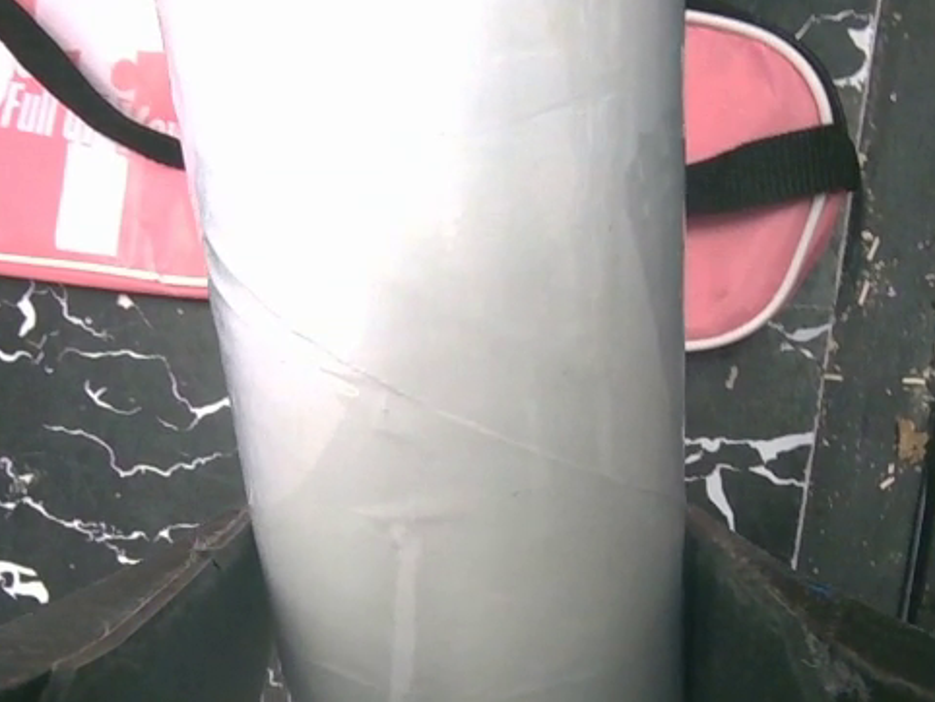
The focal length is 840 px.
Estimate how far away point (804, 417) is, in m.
0.260
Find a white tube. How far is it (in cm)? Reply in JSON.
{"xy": [427, 90], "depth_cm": 7.9}
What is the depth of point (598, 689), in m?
0.102
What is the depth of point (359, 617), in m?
0.097
